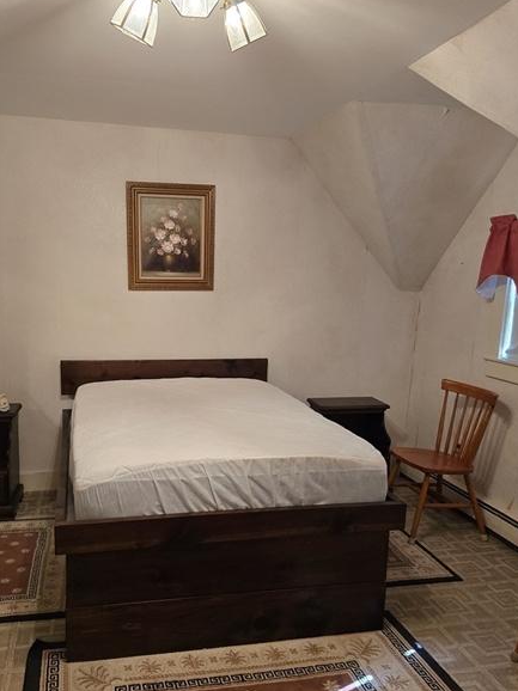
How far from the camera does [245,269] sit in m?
3.98

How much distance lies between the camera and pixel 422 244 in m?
3.92

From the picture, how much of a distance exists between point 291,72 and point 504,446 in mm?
2304

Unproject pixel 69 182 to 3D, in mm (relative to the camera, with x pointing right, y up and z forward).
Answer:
(-1160, 994, 3593)

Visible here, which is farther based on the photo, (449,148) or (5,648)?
(449,148)

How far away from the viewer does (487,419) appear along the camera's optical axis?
332 cm

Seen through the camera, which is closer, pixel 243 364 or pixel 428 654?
pixel 428 654

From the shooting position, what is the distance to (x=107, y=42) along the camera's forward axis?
7.83ft

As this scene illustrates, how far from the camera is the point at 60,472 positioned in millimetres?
3689

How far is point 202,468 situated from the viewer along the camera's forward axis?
2129 millimetres

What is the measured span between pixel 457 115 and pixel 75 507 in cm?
271

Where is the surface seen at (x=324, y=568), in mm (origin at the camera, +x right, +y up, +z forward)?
(255, -869, 2224)

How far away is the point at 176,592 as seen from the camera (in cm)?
207

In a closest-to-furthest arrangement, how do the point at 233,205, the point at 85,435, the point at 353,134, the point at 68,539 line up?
the point at 68,539 < the point at 85,435 < the point at 353,134 < the point at 233,205

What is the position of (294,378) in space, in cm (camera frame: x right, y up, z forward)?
(25, -24, 417)

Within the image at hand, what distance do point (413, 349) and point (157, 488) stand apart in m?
2.78

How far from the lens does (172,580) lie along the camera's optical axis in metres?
2.07

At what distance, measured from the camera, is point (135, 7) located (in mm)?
1798

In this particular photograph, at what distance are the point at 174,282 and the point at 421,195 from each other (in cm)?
161

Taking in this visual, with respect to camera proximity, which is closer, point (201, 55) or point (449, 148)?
point (201, 55)

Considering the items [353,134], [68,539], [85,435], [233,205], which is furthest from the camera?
[233,205]

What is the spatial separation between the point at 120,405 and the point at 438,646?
182cm

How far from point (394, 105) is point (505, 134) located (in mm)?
669
